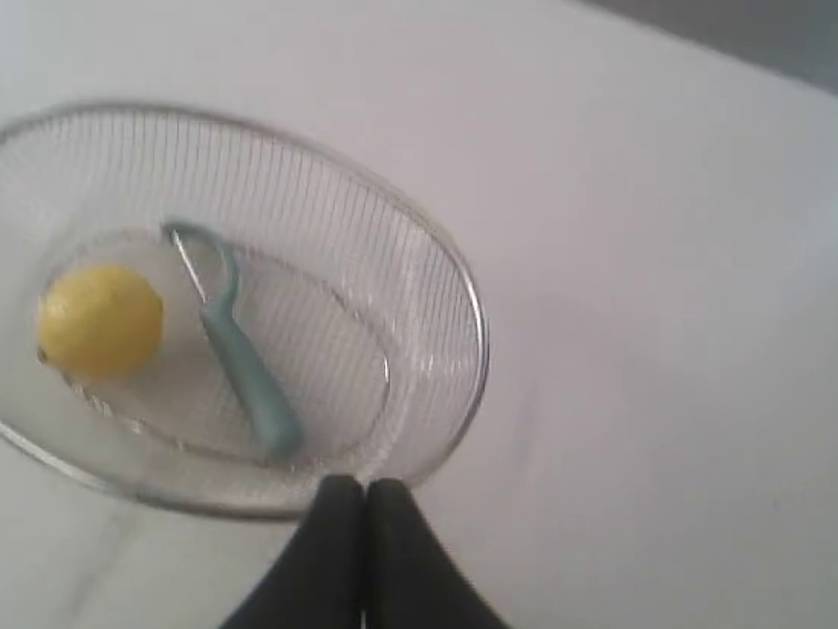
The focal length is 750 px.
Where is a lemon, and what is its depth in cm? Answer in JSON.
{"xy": [101, 314], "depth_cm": 39.4}
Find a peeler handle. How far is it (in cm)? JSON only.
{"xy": [276, 421], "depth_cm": 40.7}
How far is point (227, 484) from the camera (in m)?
0.419
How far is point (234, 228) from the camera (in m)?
0.483
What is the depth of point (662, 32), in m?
0.611
